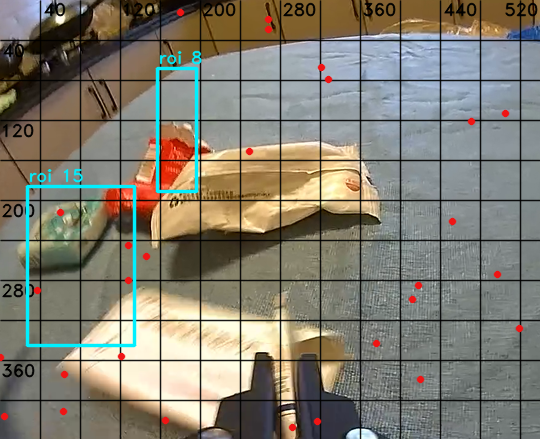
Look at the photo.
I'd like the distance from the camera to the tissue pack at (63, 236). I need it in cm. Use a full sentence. The range from the camera to the tissue pack at (63, 236) is 23.6 cm.
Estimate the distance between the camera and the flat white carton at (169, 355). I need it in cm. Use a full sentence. The flat white carton at (169, 355) is at a depth of 13.8 cm.
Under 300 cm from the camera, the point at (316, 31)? Yes.
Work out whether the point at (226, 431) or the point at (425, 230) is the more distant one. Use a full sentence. Comparing the point at (226, 431) with the point at (425, 230), the object at greater depth is the point at (425, 230).
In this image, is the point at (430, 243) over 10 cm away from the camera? Yes.
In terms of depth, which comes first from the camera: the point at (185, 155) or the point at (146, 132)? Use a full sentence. Between the point at (185, 155) and the point at (146, 132), the one more in the foreground is the point at (185, 155).
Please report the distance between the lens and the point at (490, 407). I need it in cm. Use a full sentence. The camera is separated from the point at (490, 407) by 10.5 cm.
